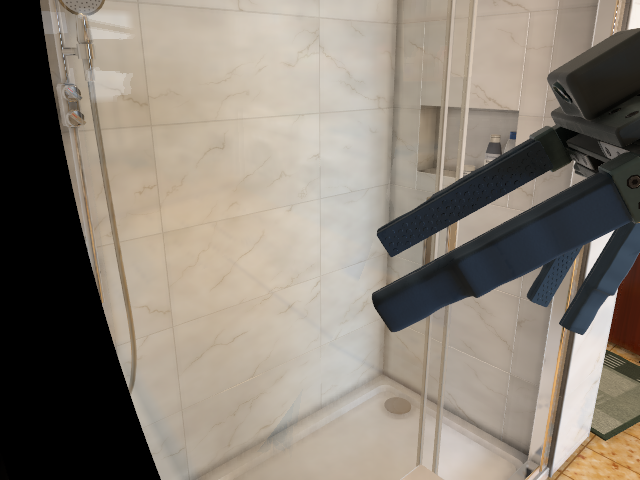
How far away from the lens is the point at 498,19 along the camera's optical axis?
1.583 m

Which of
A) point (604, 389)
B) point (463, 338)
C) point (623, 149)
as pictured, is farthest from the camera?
point (604, 389)

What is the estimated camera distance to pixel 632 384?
7.554 ft

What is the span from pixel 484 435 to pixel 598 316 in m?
0.621

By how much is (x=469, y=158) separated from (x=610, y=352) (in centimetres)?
143.6

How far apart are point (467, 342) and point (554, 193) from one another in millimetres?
672

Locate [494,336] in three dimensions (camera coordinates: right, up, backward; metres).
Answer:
(0.634, -0.351, -1.843)

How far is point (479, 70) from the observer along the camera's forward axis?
166.6 centimetres

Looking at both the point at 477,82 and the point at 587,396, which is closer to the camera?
the point at 477,82

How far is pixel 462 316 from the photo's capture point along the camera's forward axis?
193.2 cm

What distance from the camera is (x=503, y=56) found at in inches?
62.82

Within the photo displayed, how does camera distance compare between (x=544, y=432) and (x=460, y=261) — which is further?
(x=544, y=432)

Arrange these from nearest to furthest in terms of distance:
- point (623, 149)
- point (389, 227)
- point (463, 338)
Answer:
point (623, 149) → point (389, 227) → point (463, 338)

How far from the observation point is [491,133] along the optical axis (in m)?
1.790

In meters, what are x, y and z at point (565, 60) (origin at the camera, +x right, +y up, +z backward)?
(0.707, 0.517, -1.461)

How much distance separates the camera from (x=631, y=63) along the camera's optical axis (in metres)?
0.198

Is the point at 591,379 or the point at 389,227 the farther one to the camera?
the point at 591,379

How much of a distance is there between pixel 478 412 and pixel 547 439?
0.973ft

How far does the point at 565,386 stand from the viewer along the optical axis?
5.493 feet

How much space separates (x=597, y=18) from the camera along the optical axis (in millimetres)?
1328

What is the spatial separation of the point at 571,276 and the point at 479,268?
4.948ft

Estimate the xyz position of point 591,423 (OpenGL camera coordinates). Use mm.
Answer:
(1097, -741, -2050)

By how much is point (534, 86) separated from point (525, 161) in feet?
4.754
